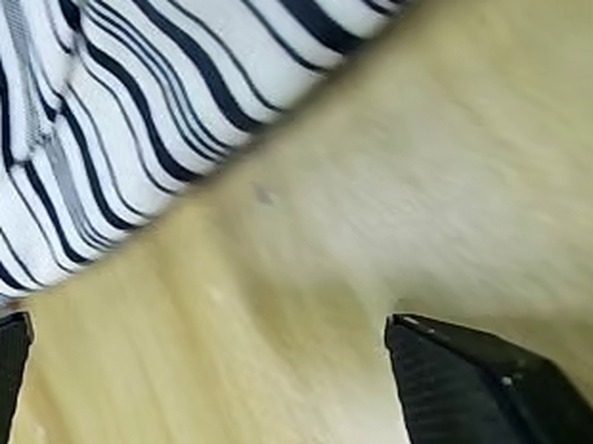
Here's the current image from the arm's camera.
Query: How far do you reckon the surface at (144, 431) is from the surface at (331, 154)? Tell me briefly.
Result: About 8.3 centimeters, straight-line.
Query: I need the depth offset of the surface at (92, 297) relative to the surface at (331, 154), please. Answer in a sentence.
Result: The gap is 3.1 centimeters.
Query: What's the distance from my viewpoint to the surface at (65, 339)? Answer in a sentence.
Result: The camera is 14.5 centimeters from the surface at (65, 339).
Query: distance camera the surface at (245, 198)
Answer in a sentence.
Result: It's 11.8 centimeters away.
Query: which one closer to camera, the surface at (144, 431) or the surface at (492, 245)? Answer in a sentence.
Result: The closer one is the surface at (492, 245).
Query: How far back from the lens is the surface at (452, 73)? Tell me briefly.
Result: Depth: 9.7 centimeters.
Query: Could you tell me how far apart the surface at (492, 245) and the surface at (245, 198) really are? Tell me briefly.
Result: Looks like 4.7 centimeters.
